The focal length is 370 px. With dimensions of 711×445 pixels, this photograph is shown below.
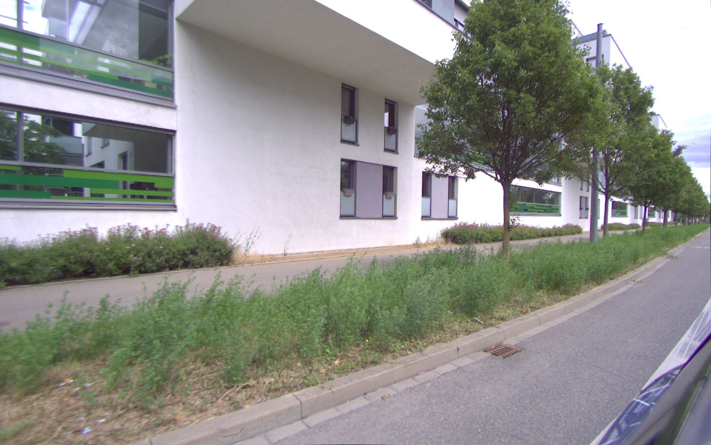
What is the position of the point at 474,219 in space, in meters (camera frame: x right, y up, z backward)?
(7.40, -0.08, -21.91)

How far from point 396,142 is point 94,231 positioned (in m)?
11.9

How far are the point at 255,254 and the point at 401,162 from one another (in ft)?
29.1

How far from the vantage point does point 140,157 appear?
1297cm

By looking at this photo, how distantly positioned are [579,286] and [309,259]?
7054 mm

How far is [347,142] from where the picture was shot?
14.4 metres

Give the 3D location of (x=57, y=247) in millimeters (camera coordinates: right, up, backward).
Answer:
(-5710, -544, -7156)

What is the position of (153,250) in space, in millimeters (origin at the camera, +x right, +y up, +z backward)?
(-4366, -687, -8159)

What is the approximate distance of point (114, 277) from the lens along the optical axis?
776 centimetres

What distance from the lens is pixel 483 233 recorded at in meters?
19.7

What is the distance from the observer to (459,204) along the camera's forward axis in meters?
20.6

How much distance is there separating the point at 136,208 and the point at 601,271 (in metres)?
11.1

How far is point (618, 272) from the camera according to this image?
895 centimetres

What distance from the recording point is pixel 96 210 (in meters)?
8.75

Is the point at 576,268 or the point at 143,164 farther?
the point at 143,164

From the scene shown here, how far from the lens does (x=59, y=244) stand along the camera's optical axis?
7302mm

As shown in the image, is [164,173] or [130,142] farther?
[130,142]

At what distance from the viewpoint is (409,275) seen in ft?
25.8

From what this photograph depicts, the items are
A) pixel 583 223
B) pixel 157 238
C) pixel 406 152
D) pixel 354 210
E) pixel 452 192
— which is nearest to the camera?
pixel 157 238

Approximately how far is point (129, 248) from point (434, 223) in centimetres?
1426

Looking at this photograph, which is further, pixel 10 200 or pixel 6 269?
pixel 10 200

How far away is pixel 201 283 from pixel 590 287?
7.82m

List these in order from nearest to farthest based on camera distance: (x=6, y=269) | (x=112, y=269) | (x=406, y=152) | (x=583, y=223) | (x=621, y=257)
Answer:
(x=6, y=269), (x=112, y=269), (x=621, y=257), (x=406, y=152), (x=583, y=223)
